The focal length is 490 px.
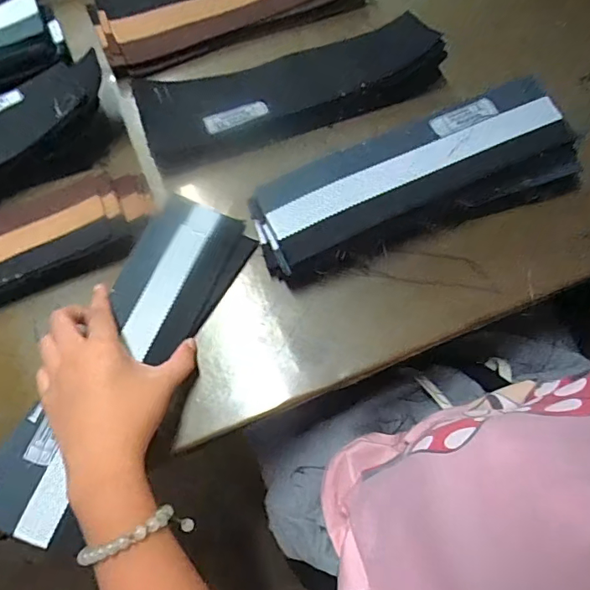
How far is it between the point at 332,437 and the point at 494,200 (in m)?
0.288

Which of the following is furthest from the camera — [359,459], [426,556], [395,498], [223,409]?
[359,459]

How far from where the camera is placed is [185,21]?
521mm

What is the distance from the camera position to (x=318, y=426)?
0.529 meters

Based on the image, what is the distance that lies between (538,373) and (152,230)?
436 mm

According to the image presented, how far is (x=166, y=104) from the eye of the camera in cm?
46.9

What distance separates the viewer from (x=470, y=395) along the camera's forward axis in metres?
0.507

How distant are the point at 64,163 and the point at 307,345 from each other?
28.9cm

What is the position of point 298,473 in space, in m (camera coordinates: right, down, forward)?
(0.004, 0.186, 0.509)

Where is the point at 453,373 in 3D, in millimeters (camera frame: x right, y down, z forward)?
(172, 85, 529)

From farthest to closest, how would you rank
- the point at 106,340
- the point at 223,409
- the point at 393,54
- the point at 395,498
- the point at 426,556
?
the point at 393,54 → the point at 223,409 → the point at 106,340 → the point at 395,498 → the point at 426,556

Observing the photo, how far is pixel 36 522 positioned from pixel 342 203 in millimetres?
344

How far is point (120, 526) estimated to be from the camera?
30.5 centimetres

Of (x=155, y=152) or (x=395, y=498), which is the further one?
(x=155, y=152)

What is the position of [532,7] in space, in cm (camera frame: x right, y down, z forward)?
(26.4, -32.0, 54.1)

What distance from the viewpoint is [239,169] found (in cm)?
47.4

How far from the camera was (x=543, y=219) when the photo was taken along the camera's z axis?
0.462m

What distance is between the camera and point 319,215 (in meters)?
0.407

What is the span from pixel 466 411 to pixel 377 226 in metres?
0.200

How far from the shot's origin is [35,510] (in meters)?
0.370

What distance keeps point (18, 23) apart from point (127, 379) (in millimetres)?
375

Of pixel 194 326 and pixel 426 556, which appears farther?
pixel 194 326

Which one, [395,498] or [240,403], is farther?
[240,403]
